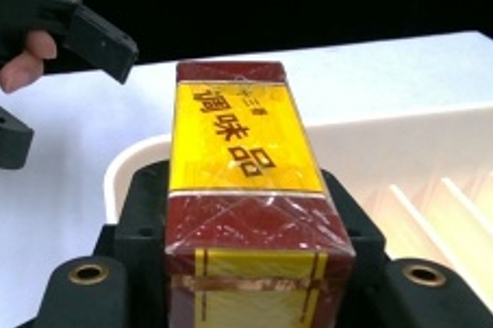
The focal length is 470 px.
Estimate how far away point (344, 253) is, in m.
0.067
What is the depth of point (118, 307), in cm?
6.5
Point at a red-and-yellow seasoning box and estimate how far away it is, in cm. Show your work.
Position in the image: (257, 244)
Opposite edges: (166, 253), (352, 253)
Size in pixels = 352 - 166 = 186 px
True size ≈ 2.7 cm
Distance = focal length · true size / size in pixels = 470 · 2.7 / 186 = 6.8 cm
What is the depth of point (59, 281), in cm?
7.1
